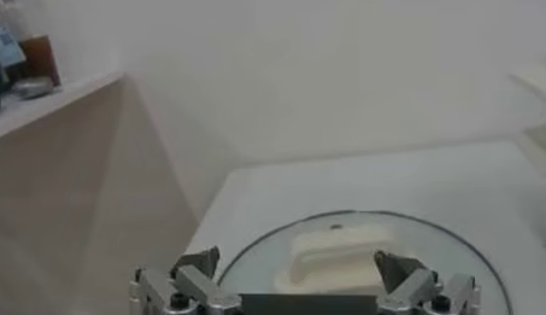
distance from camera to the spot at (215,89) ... 0.675m
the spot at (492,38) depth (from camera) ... 0.567m
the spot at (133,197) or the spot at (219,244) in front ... the spot at (219,244)
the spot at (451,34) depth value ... 0.575m
